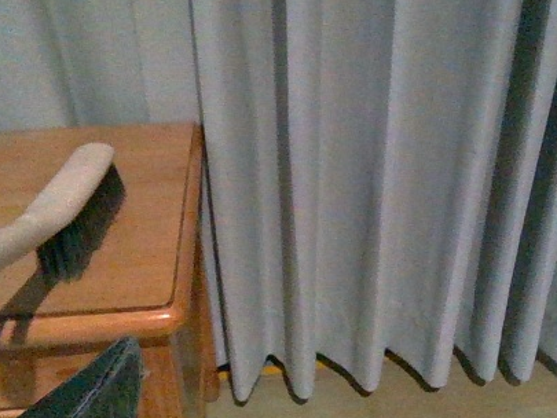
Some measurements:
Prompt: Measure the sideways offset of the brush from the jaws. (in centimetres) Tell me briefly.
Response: Close to 20.0 centimeters to the left.

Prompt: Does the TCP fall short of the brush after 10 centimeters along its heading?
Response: yes

